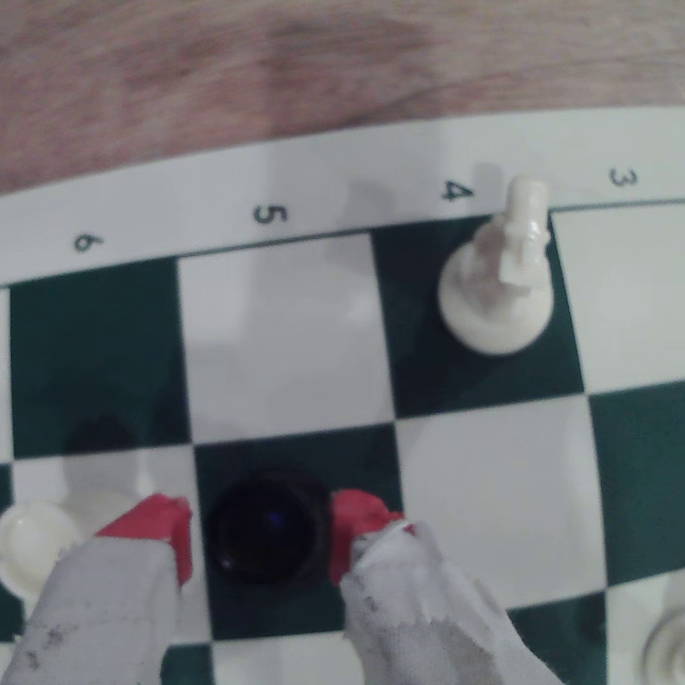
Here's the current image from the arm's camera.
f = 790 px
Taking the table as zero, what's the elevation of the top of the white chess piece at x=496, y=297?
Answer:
Approx. 38 millimeters
